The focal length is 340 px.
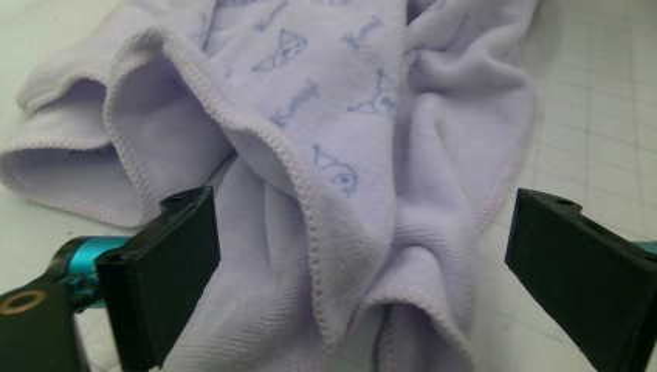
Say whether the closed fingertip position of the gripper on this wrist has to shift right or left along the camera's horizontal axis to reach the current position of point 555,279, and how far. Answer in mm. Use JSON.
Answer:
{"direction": "right", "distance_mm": 45}

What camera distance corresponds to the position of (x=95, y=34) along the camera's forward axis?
0.22 metres

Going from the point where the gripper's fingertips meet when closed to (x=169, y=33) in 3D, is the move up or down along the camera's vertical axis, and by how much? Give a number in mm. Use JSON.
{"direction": "up", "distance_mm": 57}

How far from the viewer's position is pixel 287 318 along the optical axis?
4.71 inches

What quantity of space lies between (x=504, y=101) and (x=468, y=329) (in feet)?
0.43

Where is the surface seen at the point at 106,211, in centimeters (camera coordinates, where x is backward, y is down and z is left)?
(-15.1, 1.2, 10.1)

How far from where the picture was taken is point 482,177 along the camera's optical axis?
0.16 m

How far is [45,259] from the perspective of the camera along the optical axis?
140 millimetres

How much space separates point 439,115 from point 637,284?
13.6 cm

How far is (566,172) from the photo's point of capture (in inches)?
6.48

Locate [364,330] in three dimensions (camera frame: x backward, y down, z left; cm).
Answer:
(-12.4, 5.4, -1.3)

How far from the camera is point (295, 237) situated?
0.355 feet

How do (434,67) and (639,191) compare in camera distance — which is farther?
(434,67)

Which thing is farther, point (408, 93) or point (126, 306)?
point (408, 93)

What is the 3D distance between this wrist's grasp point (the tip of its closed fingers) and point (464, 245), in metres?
0.05

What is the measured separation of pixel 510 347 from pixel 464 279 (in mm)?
28

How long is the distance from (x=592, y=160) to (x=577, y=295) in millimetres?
129

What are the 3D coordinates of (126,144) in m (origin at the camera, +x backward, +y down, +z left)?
(-0.137, -0.017, 0.083)

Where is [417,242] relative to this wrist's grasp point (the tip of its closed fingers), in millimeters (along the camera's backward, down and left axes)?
(-13, 14, -24)

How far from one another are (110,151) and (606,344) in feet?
0.66

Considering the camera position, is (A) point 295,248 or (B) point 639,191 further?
(B) point 639,191

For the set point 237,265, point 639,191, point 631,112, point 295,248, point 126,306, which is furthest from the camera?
point 631,112

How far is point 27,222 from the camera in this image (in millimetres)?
150

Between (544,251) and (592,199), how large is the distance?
0.10 m

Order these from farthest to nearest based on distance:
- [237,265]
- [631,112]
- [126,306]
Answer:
[631,112] → [237,265] → [126,306]

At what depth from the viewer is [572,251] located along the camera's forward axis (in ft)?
0.25

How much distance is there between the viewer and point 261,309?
0.13 meters
